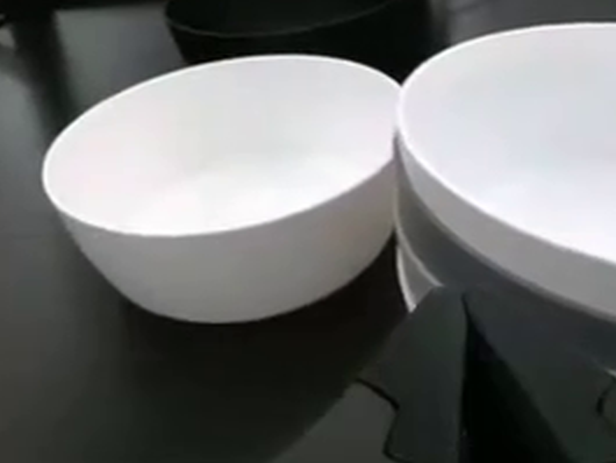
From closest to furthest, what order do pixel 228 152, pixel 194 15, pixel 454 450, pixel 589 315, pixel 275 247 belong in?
pixel 454 450
pixel 589 315
pixel 275 247
pixel 228 152
pixel 194 15

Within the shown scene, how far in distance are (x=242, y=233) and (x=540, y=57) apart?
122mm

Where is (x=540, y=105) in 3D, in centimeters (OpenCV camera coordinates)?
(8.4, -4.5, 26.2)

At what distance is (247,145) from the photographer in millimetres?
388

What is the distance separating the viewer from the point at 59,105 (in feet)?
1.668

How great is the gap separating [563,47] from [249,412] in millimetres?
168

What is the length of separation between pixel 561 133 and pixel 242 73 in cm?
17.9

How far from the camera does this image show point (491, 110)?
0.834 feet

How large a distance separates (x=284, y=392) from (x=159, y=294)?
6.3 centimetres

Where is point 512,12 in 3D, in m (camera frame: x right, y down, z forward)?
(0.160, -0.171, 0.567)

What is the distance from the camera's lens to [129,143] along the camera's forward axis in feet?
1.178

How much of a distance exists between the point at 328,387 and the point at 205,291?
0.191 ft

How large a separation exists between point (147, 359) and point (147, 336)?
14mm

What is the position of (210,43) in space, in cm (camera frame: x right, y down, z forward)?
(-5.6, -11.0, 43.9)

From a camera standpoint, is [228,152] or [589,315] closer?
[589,315]

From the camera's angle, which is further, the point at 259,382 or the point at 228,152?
the point at 228,152

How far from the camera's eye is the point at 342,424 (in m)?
0.066

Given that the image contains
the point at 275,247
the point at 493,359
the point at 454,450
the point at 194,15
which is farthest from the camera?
the point at 194,15

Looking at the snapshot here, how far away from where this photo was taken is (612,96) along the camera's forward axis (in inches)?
10.40

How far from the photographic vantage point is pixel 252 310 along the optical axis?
294 mm

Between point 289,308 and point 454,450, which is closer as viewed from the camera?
point 454,450

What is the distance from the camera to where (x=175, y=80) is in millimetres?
383

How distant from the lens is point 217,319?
0.981 feet
